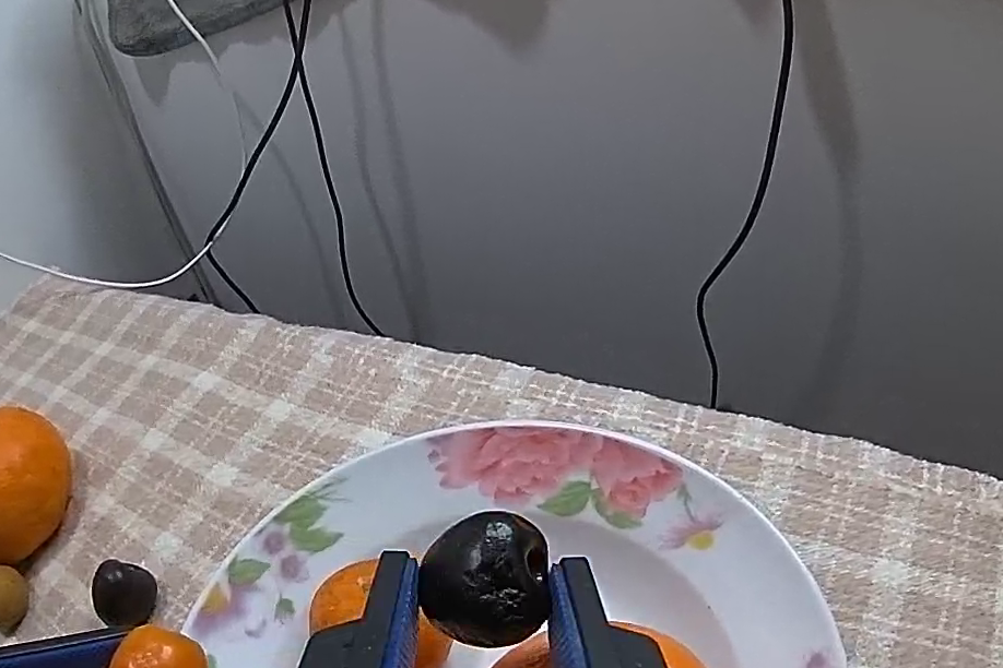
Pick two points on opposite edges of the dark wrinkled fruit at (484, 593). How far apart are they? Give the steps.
Physical span ≈ 2.5 cm
Opposite edges: (484, 512), (484, 647)
Span in pixels = 647 − 512 = 135 px
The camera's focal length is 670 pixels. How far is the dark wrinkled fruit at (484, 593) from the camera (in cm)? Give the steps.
Distance from the camera = focal length × physical span / span in pixels = 670 × 2.5 / 135 = 12.4 cm
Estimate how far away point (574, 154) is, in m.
0.353
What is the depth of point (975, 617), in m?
0.162
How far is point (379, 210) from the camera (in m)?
0.450
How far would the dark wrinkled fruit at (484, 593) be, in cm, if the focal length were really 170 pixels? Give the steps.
Distance from the camera = focal length × physical span / span in pixels = 170 × 2.5 / 135 = 3.1 cm
